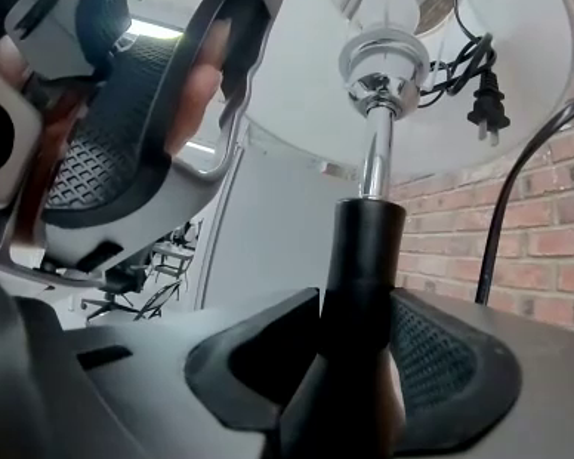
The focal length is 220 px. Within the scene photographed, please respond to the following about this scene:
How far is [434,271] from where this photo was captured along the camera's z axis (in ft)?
1.643

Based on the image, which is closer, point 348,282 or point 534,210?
point 348,282

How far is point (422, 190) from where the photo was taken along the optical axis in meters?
0.589

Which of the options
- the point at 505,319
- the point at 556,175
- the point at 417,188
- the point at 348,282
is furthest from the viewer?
the point at 417,188

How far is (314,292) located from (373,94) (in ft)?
0.340

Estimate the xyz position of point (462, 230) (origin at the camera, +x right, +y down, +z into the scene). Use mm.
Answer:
(403, 19, 424)

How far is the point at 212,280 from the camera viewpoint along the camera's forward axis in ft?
2.625

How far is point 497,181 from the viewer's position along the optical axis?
13.10 inches

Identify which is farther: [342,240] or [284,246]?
[284,246]

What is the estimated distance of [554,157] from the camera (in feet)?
0.669

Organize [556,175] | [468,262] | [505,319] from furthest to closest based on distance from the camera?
[468,262] > [556,175] > [505,319]

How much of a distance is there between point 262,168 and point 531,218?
2.660ft

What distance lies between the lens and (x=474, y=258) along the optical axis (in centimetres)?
38.5

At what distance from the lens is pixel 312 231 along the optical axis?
858 millimetres

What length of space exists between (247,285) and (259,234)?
0.589 ft

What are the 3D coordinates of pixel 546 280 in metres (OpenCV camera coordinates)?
(0.416, 0.119, 0.221)

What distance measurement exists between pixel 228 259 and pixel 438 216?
0.683m

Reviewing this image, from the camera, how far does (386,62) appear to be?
8.5 centimetres

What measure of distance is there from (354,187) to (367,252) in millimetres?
850

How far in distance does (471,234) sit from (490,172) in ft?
0.504

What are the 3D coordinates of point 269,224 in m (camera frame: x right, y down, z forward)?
(-0.061, -0.018, 0.831)

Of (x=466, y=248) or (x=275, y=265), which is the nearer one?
(x=466, y=248)

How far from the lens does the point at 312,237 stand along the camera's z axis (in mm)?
858
